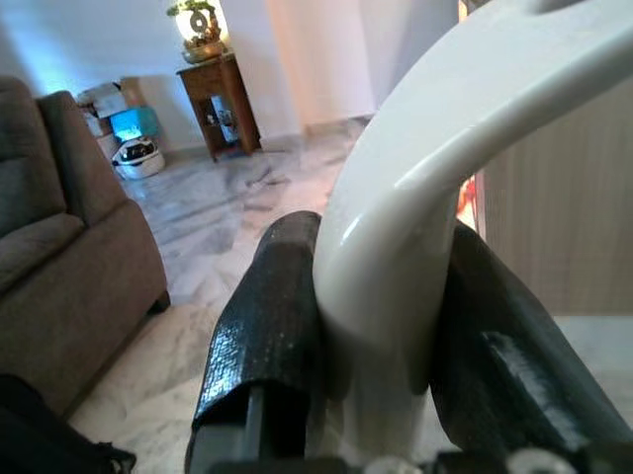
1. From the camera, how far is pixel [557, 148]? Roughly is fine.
821 mm
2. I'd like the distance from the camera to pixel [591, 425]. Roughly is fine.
75 mm
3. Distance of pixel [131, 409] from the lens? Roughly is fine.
1125 mm
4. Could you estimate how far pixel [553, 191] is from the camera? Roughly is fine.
863 mm
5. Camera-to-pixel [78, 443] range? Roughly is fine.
923 mm
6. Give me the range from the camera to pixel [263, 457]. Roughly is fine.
72 mm
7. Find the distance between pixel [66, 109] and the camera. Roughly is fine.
1139 mm
